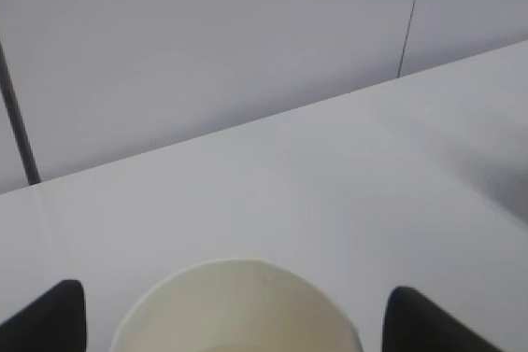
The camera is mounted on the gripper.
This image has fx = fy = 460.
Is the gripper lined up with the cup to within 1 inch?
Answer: no
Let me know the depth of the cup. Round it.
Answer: 7 inches
